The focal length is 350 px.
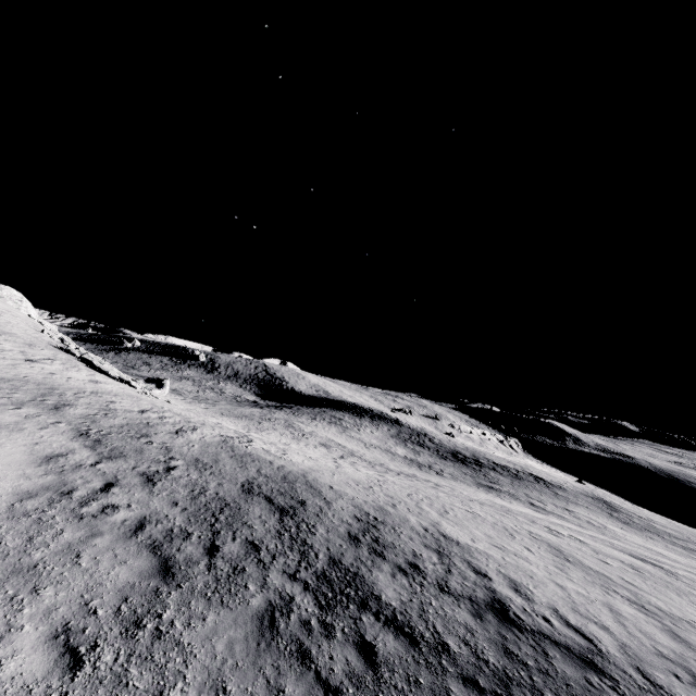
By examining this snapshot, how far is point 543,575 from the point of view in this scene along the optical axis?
36.2 feet

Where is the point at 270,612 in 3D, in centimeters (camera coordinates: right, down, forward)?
(-155, 528, 693)

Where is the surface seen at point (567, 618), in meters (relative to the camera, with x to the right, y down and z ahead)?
(5.69, 7.01, 9.03)

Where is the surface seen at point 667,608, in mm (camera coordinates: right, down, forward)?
(10326, 8426, 11258)

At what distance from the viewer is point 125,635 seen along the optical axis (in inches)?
226

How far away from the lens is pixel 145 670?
5270 mm

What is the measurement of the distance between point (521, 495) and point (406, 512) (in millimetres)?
40538

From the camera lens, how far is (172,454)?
1320cm

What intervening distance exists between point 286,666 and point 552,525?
21.6 meters

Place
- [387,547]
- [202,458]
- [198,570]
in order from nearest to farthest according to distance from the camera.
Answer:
[198,570] < [387,547] < [202,458]

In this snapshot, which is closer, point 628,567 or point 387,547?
point 387,547

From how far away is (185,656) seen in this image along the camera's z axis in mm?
5641

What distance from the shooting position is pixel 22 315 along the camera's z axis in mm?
39531

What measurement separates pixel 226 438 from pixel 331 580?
10.6 metres

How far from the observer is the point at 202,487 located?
11219 mm

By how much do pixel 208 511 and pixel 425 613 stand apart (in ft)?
20.5

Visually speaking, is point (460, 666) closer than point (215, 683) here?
No

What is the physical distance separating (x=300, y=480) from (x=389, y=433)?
60510 mm

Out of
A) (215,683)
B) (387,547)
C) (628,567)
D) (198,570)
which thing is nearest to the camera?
(215,683)

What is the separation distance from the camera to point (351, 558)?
9.36m

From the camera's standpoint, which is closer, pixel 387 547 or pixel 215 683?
pixel 215 683

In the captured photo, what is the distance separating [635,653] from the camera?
8289mm

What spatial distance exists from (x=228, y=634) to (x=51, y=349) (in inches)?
1020
